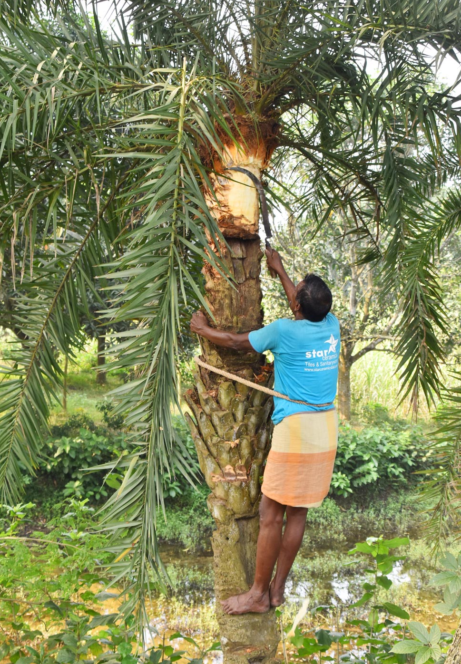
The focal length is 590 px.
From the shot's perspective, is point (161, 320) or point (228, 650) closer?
point (161, 320)

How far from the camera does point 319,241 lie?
10691 mm

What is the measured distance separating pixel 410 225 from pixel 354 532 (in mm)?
6795

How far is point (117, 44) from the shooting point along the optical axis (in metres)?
3.41

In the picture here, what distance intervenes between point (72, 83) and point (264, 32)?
1.13m

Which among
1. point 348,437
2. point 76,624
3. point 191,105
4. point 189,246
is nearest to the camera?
point 189,246

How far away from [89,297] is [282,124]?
19.9ft

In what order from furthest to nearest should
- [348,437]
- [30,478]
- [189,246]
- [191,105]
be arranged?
[348,437], [30,478], [191,105], [189,246]

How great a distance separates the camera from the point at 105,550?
2.76 m

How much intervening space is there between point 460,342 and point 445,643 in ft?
21.8

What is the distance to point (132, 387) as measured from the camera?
257 cm

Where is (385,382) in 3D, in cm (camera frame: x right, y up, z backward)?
(375, -122, -1424)

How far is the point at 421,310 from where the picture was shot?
11.8 ft

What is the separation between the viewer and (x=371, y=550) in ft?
11.1

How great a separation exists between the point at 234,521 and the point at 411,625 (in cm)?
102

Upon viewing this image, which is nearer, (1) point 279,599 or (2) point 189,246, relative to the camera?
(2) point 189,246

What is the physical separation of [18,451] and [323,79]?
280cm

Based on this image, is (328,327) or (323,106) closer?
(328,327)

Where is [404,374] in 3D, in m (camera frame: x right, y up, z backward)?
(1.07, -0.26, -3.62)

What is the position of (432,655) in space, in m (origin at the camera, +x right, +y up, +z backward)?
(0.80, -1.28, -2.32)

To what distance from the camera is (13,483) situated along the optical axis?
3.43 meters

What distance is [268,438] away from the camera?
10.7 feet

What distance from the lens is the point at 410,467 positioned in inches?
441
